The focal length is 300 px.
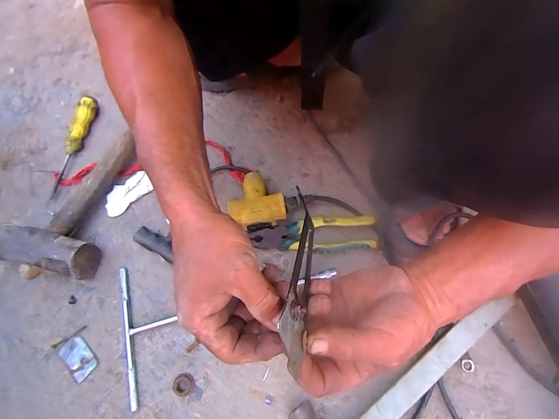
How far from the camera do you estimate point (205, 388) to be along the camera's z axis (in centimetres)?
38.2

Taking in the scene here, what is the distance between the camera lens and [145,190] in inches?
19.61

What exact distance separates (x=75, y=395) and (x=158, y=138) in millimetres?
350

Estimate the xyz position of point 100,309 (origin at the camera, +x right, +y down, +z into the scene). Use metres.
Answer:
(-0.250, 0.141, 0.427)

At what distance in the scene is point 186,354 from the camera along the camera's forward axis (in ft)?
1.30

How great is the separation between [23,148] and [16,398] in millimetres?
412

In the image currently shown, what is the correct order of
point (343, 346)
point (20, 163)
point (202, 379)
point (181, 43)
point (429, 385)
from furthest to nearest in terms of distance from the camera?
1. point (20, 163)
2. point (202, 379)
3. point (429, 385)
4. point (181, 43)
5. point (343, 346)

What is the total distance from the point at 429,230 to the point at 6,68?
875 mm

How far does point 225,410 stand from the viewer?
37.0 cm

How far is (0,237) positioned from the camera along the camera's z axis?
42.2cm

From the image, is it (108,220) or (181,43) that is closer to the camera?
(181,43)

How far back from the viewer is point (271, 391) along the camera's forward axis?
14.92 inches

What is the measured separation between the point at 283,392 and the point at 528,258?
0.988 ft

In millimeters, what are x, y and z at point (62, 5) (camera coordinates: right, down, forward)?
(-532, -500, 745)

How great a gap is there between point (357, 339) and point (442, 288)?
9.1 centimetres

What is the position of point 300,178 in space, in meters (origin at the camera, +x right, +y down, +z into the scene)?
(0.035, -0.050, 0.496)

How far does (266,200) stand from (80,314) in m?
0.31

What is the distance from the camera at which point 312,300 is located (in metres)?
0.25

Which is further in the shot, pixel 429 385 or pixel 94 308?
pixel 94 308

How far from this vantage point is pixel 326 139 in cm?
52.8

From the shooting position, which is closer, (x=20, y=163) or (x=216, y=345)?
(x=216, y=345)

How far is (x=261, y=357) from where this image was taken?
0.753 feet

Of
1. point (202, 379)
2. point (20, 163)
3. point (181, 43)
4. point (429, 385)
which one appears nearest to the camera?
point (181, 43)
